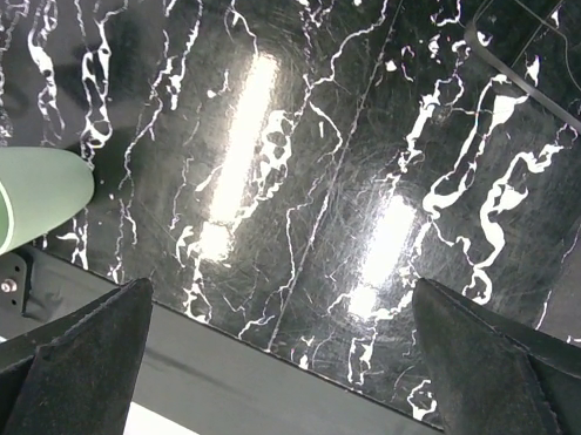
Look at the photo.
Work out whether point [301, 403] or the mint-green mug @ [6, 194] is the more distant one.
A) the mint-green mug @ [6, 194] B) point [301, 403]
B) point [301, 403]
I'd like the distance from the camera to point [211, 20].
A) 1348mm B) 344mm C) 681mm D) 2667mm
B) 344mm
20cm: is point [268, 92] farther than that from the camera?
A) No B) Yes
B) Yes
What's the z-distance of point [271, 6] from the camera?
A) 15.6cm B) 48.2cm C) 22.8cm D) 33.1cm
D) 33.1cm
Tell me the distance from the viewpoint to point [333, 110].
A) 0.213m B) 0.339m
B) 0.339m
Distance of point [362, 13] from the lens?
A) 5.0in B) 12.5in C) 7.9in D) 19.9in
B) 12.5in
